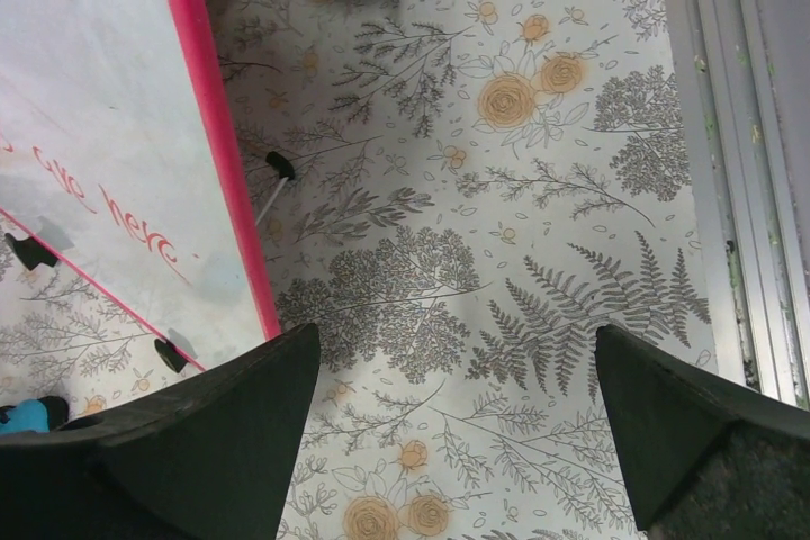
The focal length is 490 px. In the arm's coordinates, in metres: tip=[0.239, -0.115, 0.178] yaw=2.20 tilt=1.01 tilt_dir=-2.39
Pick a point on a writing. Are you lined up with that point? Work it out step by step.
Writing: at (134, 225)
Where the gripper would land if it went straight down: (509, 333)
Offset right in the picture ≈ -0.151 m
Offset up in the picture ≈ 0.047 m
Picture right, in the arm's axes = (cos(yaw), sin(yaw)) = (cos(2.20), sin(2.20)) = (-0.589, 0.808)
Picture up, in the arm's axes = (-sin(yaw), cos(yaw)) = (-0.808, -0.589)
Move = offset right × picture right + offset up × picture up = -0.151 × (-0.589, 0.808) + 0.047 × (-0.808, -0.589) = (0.051, -0.150) m
New position = tip + move = (0.239, -0.115) + (0.051, -0.150) = (0.290, -0.265) m
Distance to move = √(0.051² + (-0.150)²) = 0.158 m
Lined up (within 0.02 m)? 0.158 ≥ 0.02, so no
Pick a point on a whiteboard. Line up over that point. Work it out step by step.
Whiteboard: at (111, 168)
Where the gripper would land if it went straight down: (509, 333)
Offset right in the picture ≈ -0.135 m
Offset up in the picture ≈ 0.062 m
Picture right, in the arm's axes = (cos(yaw), sin(yaw)) = (cos(2.20), sin(2.20)) = (-0.589, 0.808)
Picture up, in the arm's axes = (-sin(yaw), cos(yaw)) = (-0.808, -0.589)
Move = offset right × picture right + offset up × picture up = -0.135 × (-0.589, 0.808) + 0.062 × (-0.808, -0.589) = (0.029, -0.146) m
New position = tip + move = (0.239, -0.115) + (0.029, -0.146) = (0.268, -0.261) m
Distance to move = √(0.029² + (-0.146)²) = 0.149 m
Lined up before the move (within 0.02 m)? 0.149 ≥ 0.02, so no
